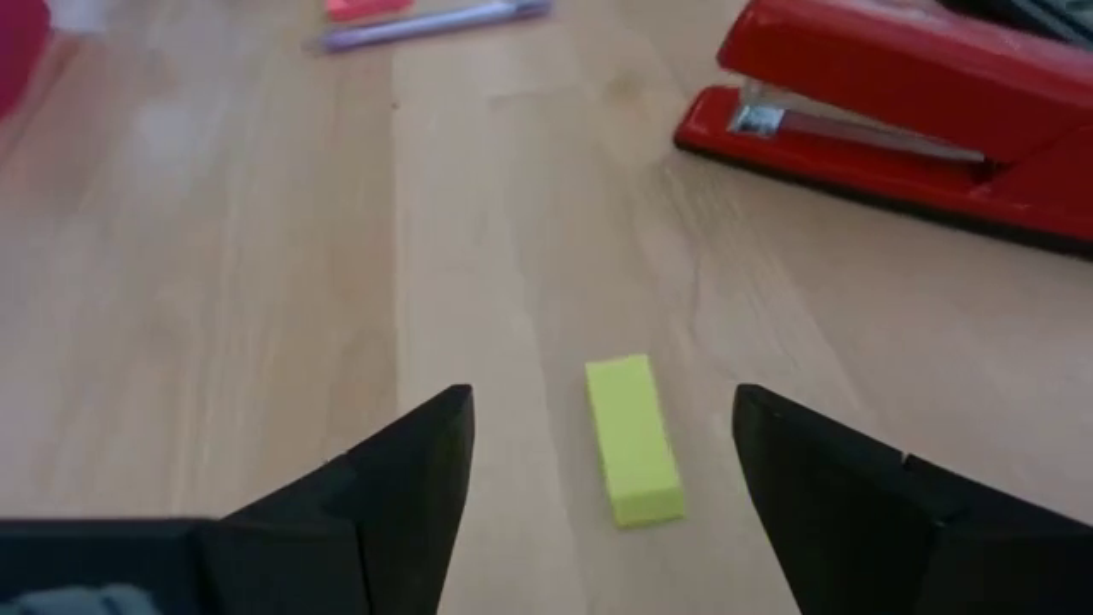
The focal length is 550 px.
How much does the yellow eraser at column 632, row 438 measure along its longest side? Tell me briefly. I make the yellow eraser at column 632, row 438 about 1.9 inches.
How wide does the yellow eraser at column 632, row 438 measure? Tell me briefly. 0.8 inches
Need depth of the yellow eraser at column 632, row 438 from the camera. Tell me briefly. The yellow eraser at column 632, row 438 sits about 6.2 inches away.
